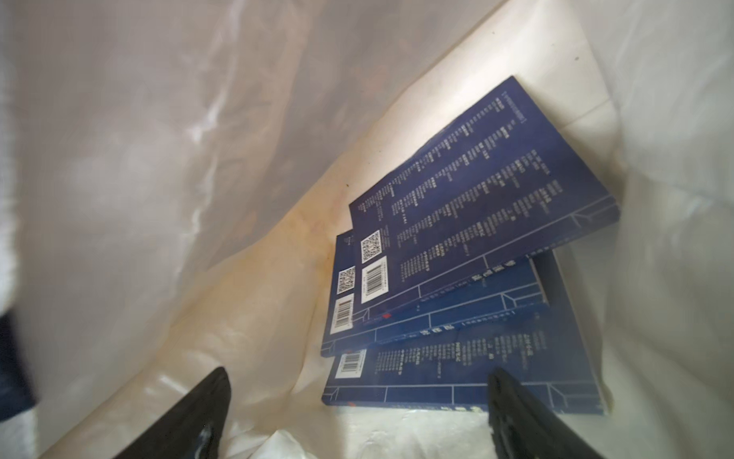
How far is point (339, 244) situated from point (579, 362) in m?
0.21

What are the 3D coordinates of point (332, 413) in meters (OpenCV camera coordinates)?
(-0.028, 0.138, 0.217)

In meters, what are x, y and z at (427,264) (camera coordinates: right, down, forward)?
(0.045, 0.024, 0.204)

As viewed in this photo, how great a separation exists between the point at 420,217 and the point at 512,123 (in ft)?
0.30

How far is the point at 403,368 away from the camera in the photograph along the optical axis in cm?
19.4

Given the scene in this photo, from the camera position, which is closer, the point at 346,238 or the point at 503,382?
the point at 503,382

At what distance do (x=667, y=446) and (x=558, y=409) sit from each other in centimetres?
3.3

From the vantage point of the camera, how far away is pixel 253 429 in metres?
0.18

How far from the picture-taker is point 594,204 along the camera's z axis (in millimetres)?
142

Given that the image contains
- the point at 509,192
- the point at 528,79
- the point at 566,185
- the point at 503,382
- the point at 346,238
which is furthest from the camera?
the point at 346,238

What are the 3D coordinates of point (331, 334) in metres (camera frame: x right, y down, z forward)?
(-0.034, 0.091, 0.250)

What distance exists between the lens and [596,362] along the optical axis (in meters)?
0.13

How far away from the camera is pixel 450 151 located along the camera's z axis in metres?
0.23

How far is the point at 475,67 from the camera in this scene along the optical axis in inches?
9.04

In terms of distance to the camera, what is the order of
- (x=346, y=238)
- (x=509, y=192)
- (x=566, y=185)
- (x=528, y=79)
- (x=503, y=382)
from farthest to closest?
(x=346, y=238) > (x=528, y=79) > (x=509, y=192) > (x=566, y=185) > (x=503, y=382)

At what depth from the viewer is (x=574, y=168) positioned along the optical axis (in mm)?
156

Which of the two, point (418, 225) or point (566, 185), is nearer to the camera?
point (566, 185)

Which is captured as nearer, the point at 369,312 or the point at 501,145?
the point at 501,145

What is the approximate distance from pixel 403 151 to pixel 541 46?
12.5 cm

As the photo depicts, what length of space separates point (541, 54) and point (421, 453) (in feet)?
0.86

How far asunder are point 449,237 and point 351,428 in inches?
6.06

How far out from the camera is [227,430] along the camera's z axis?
164 millimetres

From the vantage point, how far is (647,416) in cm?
10.8
